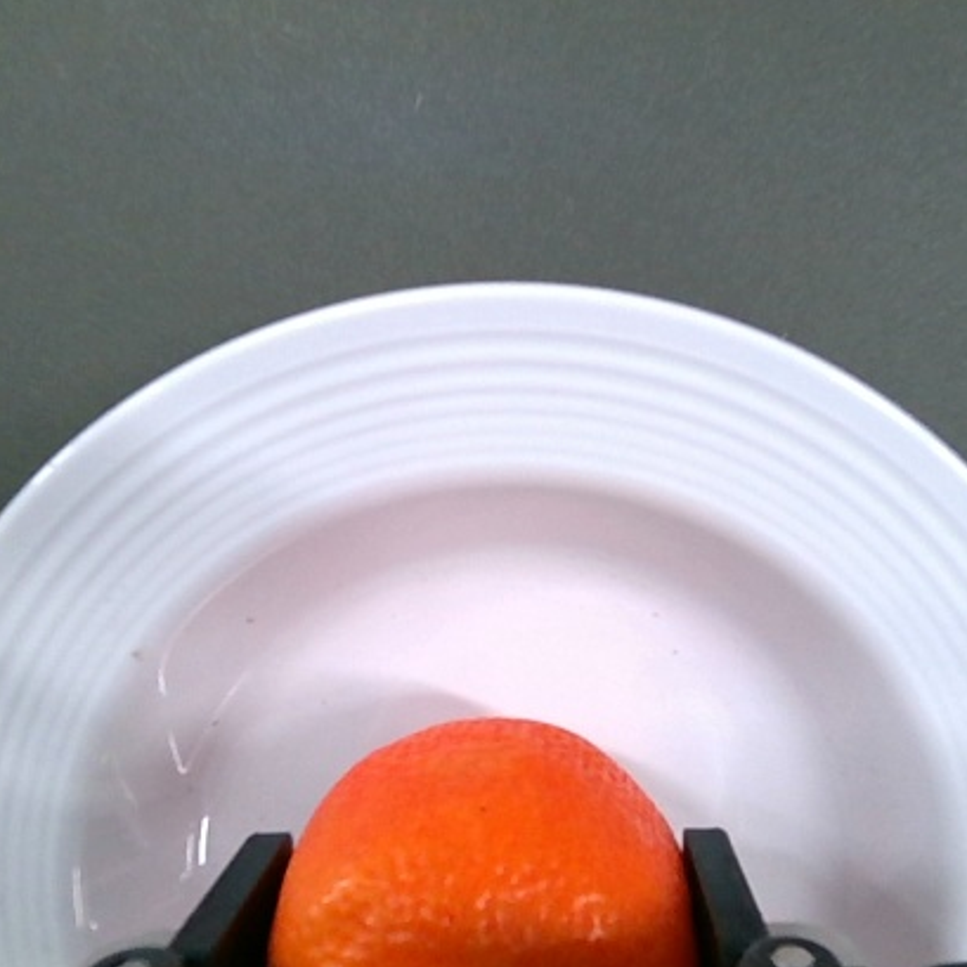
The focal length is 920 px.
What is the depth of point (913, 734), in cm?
15.8
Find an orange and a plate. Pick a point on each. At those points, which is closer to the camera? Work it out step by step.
Orange: at (485, 913), depth ≈ 11.6 cm
Plate: at (24, 672), depth ≈ 15.2 cm
Compare the depths: 11.6 < 15.2
Closer: orange
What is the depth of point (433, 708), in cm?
17.5
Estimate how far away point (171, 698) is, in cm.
16.5
